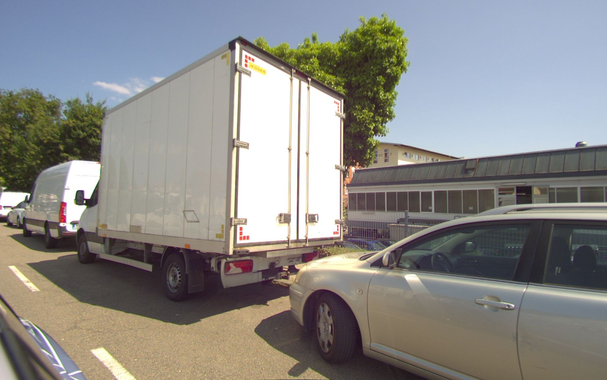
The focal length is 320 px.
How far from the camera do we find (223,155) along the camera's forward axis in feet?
12.4

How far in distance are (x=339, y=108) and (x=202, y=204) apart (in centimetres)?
280

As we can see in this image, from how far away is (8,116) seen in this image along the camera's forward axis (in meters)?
32.5

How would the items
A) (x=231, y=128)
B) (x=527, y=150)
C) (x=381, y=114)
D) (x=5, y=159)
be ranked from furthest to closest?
1. (x=5, y=159)
2. (x=527, y=150)
3. (x=381, y=114)
4. (x=231, y=128)

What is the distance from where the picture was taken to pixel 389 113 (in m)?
7.93

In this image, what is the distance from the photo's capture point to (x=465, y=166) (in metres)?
27.5

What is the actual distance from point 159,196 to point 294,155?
83.1 inches

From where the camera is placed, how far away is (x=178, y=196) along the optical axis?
4321 mm

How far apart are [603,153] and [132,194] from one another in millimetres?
28011

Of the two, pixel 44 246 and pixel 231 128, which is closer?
pixel 231 128

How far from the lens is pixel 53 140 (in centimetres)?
2307

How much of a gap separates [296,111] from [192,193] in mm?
1795

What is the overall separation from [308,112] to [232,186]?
1.77m

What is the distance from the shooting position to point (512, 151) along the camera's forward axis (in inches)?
991

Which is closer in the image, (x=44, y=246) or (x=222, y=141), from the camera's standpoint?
(x=222, y=141)

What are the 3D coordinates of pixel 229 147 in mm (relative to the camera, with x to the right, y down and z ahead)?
(-808, -472, 3676)

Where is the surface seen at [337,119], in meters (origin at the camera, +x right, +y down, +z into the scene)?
(0.65, -1.13, 5.27)

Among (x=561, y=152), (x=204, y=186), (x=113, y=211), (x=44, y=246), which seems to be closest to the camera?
(x=204, y=186)

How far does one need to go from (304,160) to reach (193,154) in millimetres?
1528

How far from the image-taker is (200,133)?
160 inches

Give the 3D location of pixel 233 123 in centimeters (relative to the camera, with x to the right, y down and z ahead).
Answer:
(-76, -73, 363)

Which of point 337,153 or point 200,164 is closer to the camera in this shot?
point 200,164

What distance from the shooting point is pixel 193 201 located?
4.07 metres
